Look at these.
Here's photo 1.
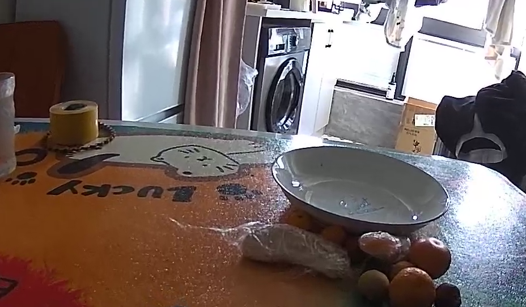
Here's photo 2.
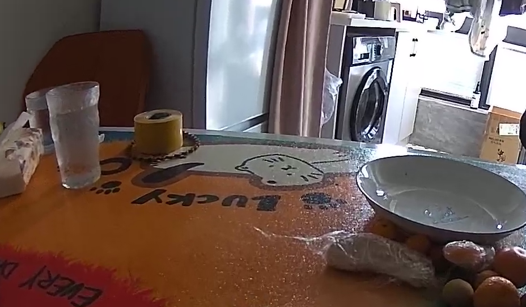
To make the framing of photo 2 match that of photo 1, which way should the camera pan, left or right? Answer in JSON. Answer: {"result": "right"}
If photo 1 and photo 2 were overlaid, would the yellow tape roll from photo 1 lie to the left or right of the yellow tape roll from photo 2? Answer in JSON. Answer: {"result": "left"}
